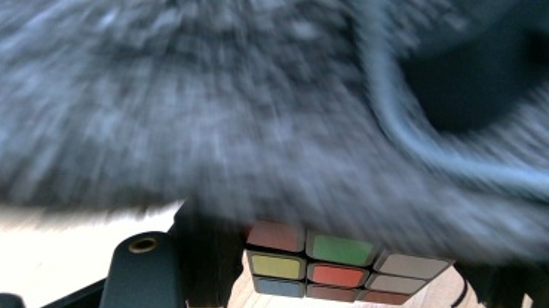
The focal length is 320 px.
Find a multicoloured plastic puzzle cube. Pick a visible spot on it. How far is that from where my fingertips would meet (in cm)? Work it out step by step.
Where the fingertips would meet: at (335, 198), depth ≈ 11.4 cm
Multicoloured plastic puzzle cube: at (339, 267), depth ≈ 9.9 cm
Forward = object depth - fingertip depth = 9.9 - 11.4 = -1.5 cm
Right of the fingertips ≈ 0.0 cm
Down from the fingertips ≈ 2.0 cm
Straight-line distance = √(forward² + right² + down²) = √((-1.5)² + 0.0² + 2.0²) = 2.5 cm
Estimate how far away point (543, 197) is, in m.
0.063
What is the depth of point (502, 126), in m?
0.061
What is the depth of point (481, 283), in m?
0.081
